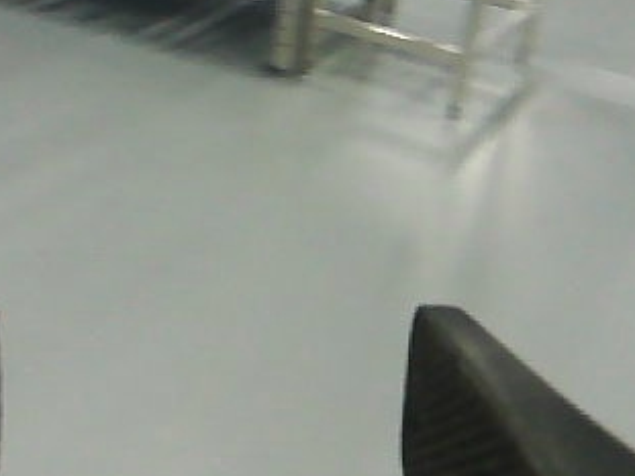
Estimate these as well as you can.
the spot at pixel 152,215 depth from viewpoint:
2.15 m.
the spot at pixel 80,178 observed depth:
2.25 m.
lens-to-spot at pixel 625,260 distance:
2.24 m.
range to the spot at pixel 70,378:
1.68 m.
the spot at pixel 531,303 depth from viewpoint:
2.06 m.
nearest to cam (the spot at pixel 278,43|the spot at pixel 29,54):
The spot at pixel 29,54.
